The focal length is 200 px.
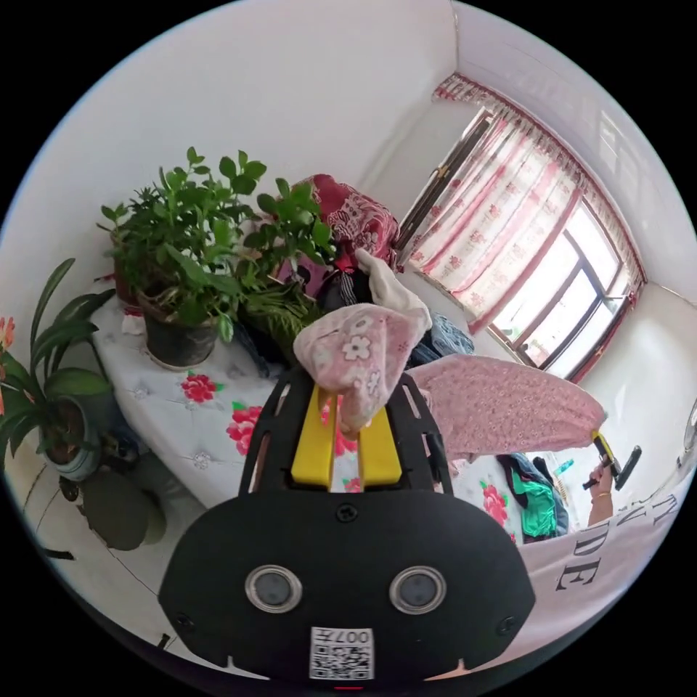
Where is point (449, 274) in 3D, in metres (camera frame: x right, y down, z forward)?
(0.888, -0.714, 1.615)

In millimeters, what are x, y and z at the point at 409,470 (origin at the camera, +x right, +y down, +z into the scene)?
(21, 41, 63)

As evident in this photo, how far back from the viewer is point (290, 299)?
0.55m

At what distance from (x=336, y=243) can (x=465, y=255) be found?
1.29m

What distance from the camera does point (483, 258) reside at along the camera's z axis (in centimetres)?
144.8

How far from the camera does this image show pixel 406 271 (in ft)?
5.44

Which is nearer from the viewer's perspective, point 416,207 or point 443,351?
point 443,351

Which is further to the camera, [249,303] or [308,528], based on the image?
[249,303]

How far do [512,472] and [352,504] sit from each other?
112.3 cm

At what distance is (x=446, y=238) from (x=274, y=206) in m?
1.68

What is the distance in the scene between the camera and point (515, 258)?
133.7 cm

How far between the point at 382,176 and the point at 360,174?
214mm

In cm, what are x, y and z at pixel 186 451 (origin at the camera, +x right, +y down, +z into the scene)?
(-28.2, 16.7, 25.9)

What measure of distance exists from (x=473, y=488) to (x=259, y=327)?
83.2 centimetres

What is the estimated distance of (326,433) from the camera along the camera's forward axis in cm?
7.5

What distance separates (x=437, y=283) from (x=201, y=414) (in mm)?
1853

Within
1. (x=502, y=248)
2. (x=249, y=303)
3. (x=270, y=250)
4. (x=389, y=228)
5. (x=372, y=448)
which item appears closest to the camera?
(x=372, y=448)

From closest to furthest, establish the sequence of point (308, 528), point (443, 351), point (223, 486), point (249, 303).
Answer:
point (308, 528) → point (223, 486) → point (249, 303) → point (443, 351)

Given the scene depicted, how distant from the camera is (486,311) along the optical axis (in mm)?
1623

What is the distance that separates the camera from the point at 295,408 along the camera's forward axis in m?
0.08

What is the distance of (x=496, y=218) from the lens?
1249mm

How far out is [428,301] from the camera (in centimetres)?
170.0

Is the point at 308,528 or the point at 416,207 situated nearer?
the point at 308,528
